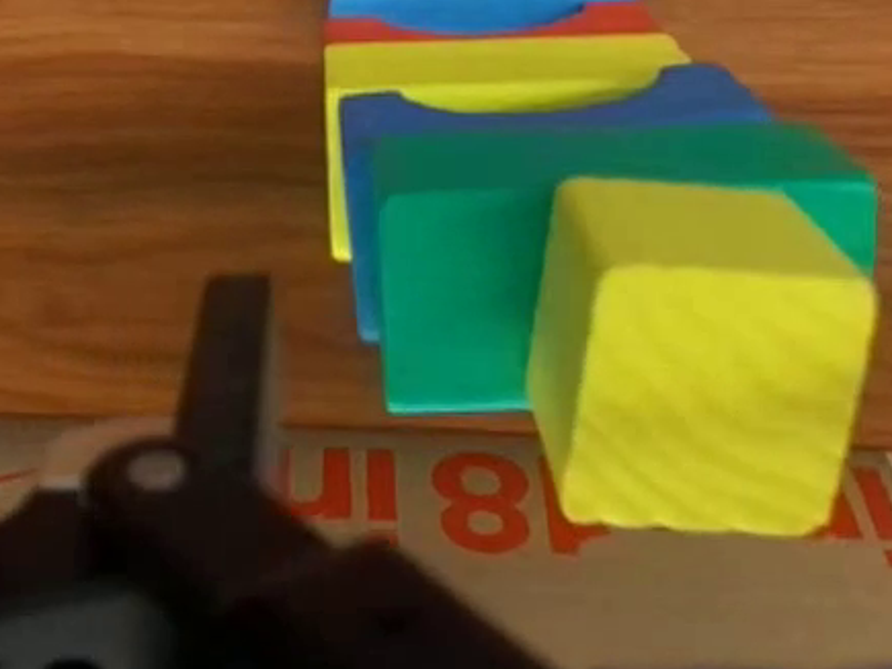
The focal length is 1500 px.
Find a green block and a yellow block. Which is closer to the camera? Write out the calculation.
Green block: pixel (458, 183), depth ≈ 18.3 cm
Yellow block: pixel (704, 306), depth ≈ 15.0 cm
Comparison: 15.0 < 18.3
Closer: yellow block
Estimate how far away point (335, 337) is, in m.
0.35
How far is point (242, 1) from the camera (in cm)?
32.0
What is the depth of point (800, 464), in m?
0.16
